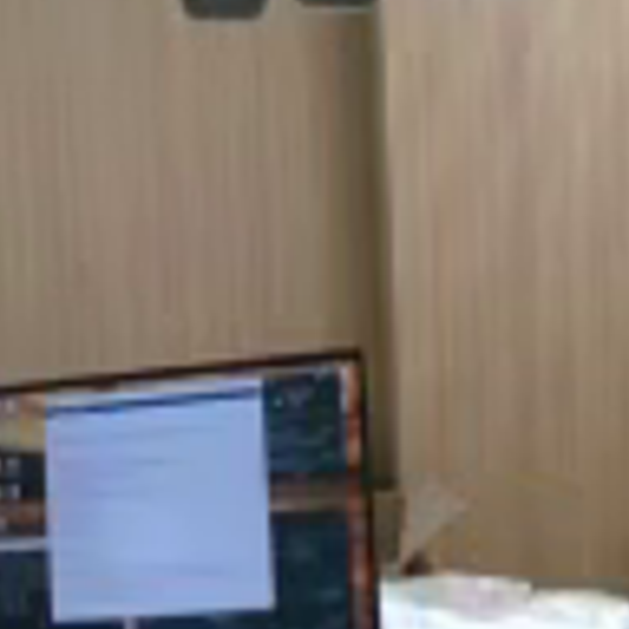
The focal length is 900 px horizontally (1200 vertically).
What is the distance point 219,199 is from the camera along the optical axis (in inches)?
107.57

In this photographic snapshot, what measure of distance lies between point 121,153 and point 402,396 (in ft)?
3.263

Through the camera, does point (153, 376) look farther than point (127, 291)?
No

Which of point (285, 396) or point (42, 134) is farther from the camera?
point (42, 134)

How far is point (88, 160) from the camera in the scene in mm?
2675

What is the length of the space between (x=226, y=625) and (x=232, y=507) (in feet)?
0.346

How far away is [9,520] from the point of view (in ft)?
3.481

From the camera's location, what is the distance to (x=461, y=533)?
2.579m

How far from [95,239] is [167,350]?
0.337 m

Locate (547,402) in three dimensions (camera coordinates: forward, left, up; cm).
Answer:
(261.6, -63.5, -18.8)

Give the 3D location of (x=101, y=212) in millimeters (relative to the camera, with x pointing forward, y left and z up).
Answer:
(2681, 647, 233)

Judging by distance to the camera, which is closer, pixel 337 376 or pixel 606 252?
pixel 337 376

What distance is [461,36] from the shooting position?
2591mm

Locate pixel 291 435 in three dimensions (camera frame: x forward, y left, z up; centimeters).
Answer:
(106.9, 2.9, -10.8)

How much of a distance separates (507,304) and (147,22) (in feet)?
4.007

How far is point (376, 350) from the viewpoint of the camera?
8.963 feet

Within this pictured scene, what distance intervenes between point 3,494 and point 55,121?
1.756 metres

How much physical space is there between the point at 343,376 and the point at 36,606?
0.428 meters

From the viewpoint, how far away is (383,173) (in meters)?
2.592

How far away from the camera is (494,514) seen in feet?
8.508

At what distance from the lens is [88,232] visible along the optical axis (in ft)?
8.776
